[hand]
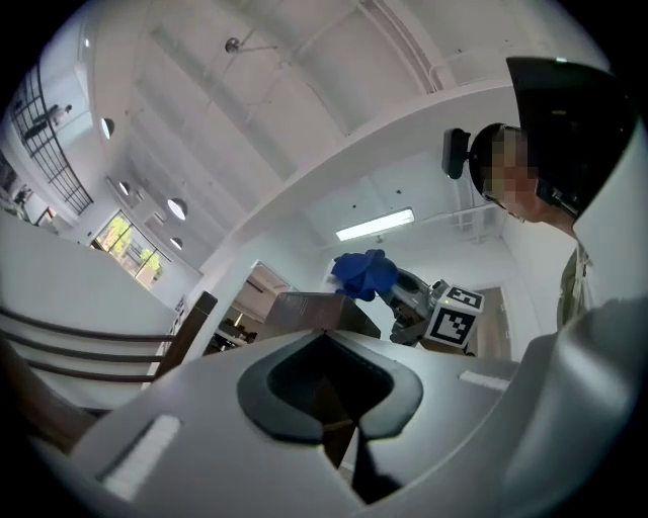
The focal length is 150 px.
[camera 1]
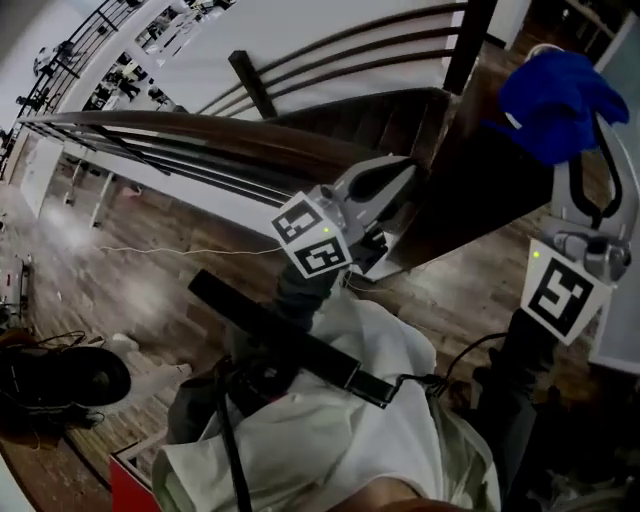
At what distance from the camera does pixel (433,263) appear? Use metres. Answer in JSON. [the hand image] {"answer_m": 2.20}
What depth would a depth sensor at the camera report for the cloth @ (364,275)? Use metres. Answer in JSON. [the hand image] {"answer_m": 0.25}
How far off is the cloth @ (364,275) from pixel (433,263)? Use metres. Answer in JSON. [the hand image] {"answer_m": 2.61}
